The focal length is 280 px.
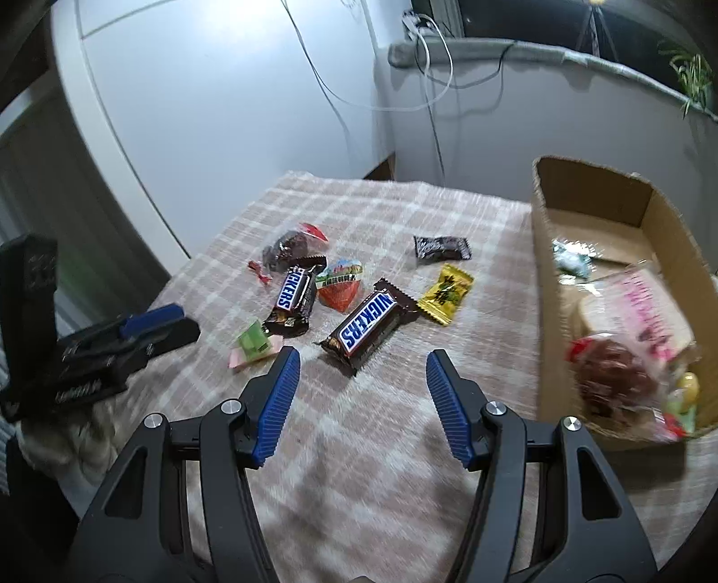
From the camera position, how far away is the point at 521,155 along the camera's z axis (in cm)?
52.6

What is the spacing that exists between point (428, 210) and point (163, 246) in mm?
341

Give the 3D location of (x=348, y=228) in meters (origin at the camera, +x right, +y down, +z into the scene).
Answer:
(-0.013, -0.058, 0.292)

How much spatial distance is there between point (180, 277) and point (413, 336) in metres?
0.304

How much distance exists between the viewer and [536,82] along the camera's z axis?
1.239ft

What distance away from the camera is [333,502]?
0.120 metres

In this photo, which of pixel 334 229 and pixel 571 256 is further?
pixel 334 229

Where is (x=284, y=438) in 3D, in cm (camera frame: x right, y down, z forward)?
(-4.9, 10.1, 15.4)

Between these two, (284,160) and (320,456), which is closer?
(320,456)

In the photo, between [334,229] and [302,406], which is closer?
[302,406]

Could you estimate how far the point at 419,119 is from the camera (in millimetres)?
614

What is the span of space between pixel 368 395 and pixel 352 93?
606mm

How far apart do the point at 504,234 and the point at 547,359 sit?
140mm

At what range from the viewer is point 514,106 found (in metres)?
0.450

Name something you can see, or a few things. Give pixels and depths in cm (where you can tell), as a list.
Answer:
- checked cloth (359,448): 14.2 cm
- yellow candy (446,293): 19.8 cm
- cardboard box (597,287)
- black packet (442,248): 22.9 cm
- strawberry packet (339,287): 22.0 cm
- bread bag (637,314)

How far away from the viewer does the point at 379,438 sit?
14.5 centimetres

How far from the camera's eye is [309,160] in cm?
49.1

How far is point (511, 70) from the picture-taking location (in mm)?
391
